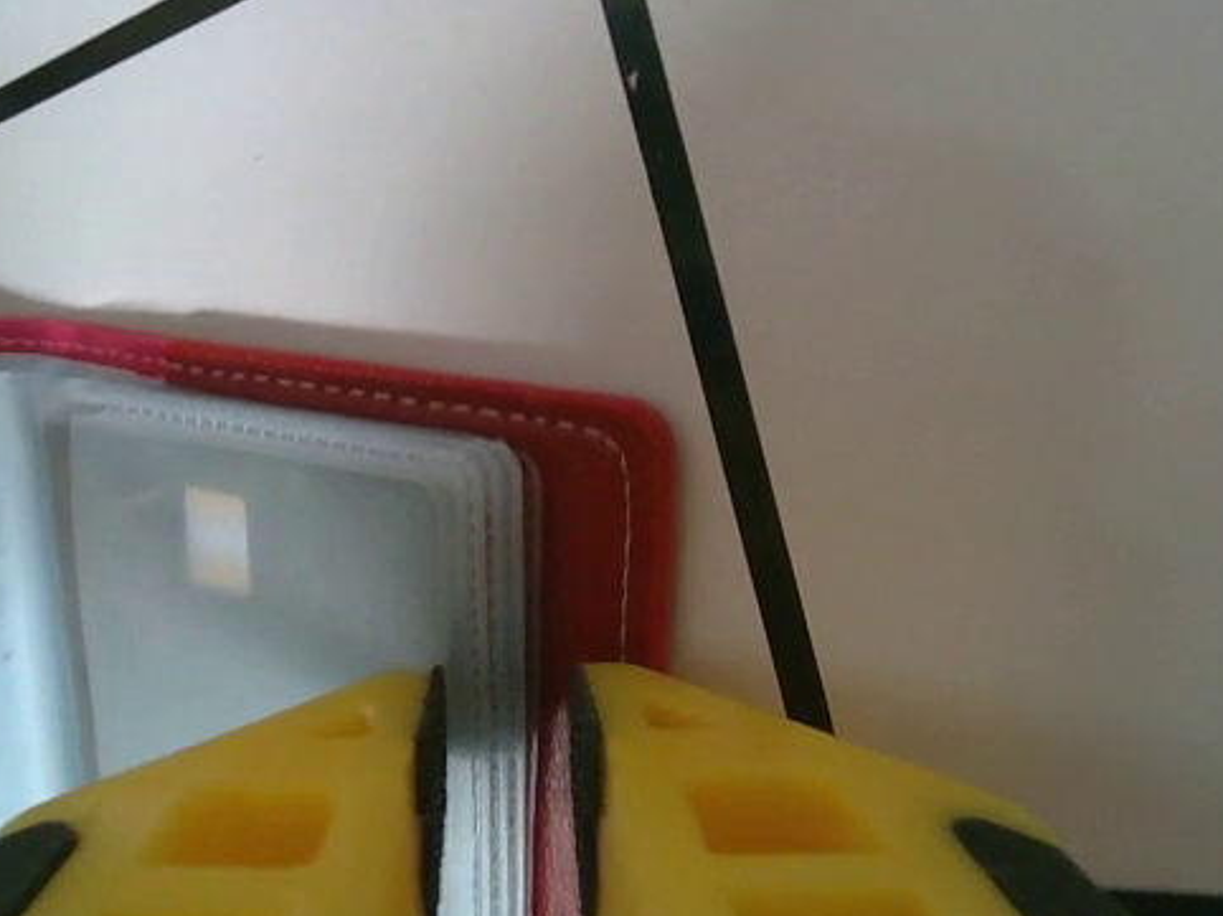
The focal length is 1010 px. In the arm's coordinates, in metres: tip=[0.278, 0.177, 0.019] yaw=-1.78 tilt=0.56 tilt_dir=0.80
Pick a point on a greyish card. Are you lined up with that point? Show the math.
Greyish card: at (272, 595)
Spot straight below the gripper: (527, 700)
Error right in the image ≈ -0.028 m
Error up in the image ≈ 0.006 m
Image right, in the arm's axes = (cos(yaw), sin(yaw)) = (cos(-1.78), sin(-1.78)) = (-0.208, -0.978)
Image up, in the arm's axes = (-sin(yaw), cos(yaw)) = (0.978, -0.208)
Move = error right * image right + error up * image up = -0.028 * (-0.208, -0.978) + 0.006 * (0.978, -0.208) = (0.012, 0.026) m
Target = tip + move = (0.278, 0.177) + (0.012, 0.026) = (0.290, 0.203) m
Distance to move = sqrt(0.012^2 + 0.026^2) = 0.029 m
Lined up (within 0.02 m)? 0.029 >= 0.02, so no
